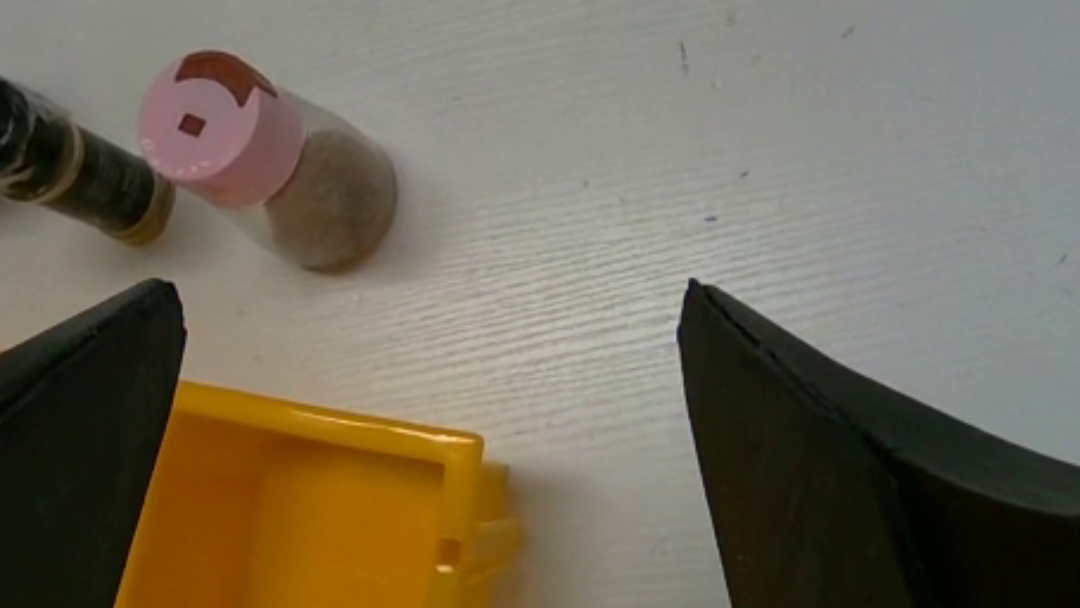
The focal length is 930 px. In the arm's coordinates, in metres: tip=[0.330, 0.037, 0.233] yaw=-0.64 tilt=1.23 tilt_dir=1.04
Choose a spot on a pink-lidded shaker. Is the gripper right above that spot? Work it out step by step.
Pink-lidded shaker: pixel (302, 181)
Where the gripper would land: (618, 425)
Error right in the picture: about -0.100 m
Error up in the picture: about 0.081 m
Picture right, in the arm's axes = (cos(yaw), sin(yaw)) = (cos(-0.64), sin(-0.64)) = (0.802, -0.597)
Picture up, in the arm's axes = (-sin(yaw), cos(yaw)) = (0.597, 0.802)
Move = error right * picture right + error up * picture up = -0.100 * (0.802, -0.597) + 0.081 * (0.597, 0.802) = (-0.032, 0.125) m
Target = tip + move = (0.330, 0.037) + (-0.032, 0.125) = (0.298, 0.162) m
Length of the move = sqrt((-0.032)^2 + 0.125^2) = 0.129 m
Lined up (within 0.02 m)? 0.129 >= 0.02, so no
